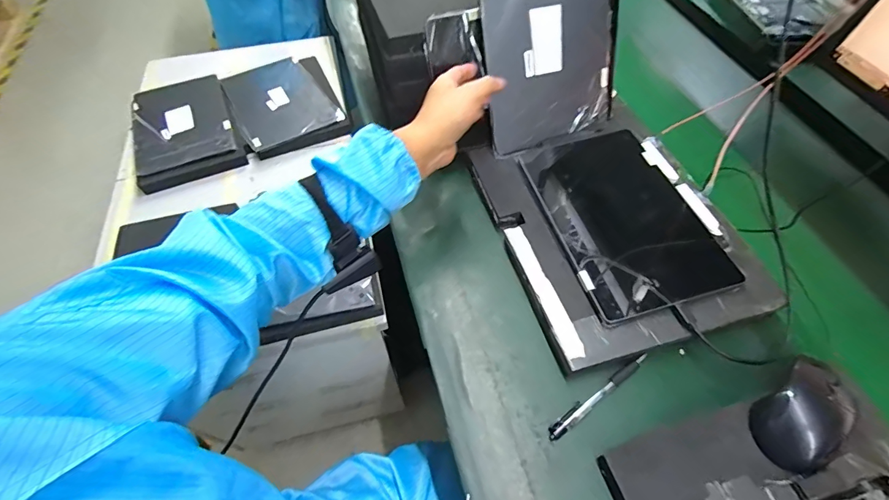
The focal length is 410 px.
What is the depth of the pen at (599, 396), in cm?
42.0
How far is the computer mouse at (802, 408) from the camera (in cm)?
37.1
